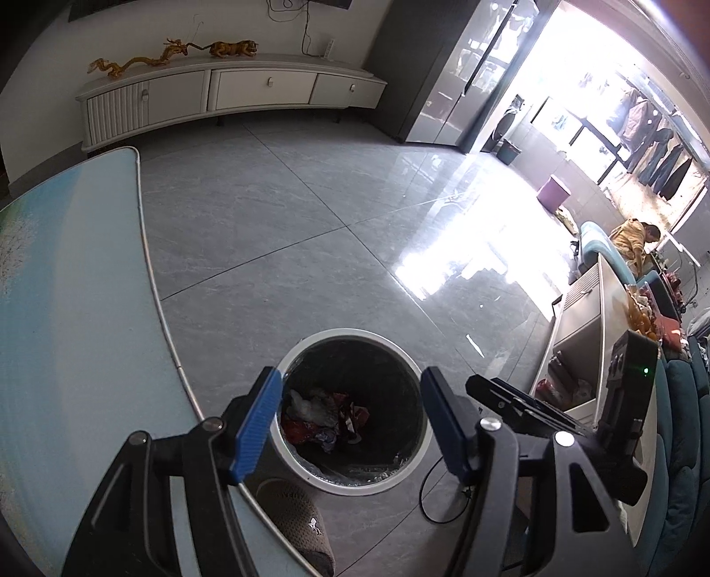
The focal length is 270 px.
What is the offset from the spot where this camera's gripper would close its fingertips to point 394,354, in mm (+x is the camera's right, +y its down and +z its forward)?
(68, 53, 293)

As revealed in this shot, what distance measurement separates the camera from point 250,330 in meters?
0.63

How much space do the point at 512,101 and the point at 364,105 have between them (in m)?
1.89

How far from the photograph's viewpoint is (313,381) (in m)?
0.48

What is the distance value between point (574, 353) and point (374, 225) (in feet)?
2.93

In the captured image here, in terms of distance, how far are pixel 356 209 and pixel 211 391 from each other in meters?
0.83

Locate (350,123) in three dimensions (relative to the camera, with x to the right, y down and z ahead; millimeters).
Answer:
(-7, -1211, 1603)

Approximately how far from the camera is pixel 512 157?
2660 millimetres

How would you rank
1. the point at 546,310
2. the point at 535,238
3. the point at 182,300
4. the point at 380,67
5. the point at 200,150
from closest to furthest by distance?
the point at 182,300, the point at 200,150, the point at 546,310, the point at 380,67, the point at 535,238

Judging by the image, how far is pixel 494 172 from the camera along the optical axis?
87.63 inches

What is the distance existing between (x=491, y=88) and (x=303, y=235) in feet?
7.14

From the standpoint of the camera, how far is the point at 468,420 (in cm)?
7.6

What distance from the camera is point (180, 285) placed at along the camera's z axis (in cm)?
62.3

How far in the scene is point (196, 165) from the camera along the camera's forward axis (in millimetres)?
895

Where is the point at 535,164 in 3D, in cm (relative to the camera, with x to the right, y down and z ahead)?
(247.6, -181.8, 271.5)

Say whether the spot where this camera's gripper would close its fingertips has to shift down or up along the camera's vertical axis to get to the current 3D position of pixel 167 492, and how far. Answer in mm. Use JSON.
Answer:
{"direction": "down", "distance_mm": 25}

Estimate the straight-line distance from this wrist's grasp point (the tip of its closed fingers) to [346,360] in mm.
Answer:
332

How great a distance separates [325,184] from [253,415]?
1123mm

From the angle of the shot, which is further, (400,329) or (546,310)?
(546,310)

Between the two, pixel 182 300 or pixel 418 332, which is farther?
pixel 418 332

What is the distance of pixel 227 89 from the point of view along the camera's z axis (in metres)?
0.90

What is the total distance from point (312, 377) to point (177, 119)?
1.27 m

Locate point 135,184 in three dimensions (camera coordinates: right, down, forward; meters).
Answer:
(-0.217, -0.114, 0.191)

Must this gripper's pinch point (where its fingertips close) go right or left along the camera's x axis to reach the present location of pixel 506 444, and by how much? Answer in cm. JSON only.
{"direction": "right", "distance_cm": 4.5}

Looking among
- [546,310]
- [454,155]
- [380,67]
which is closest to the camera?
[546,310]

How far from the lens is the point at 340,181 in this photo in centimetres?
112.7
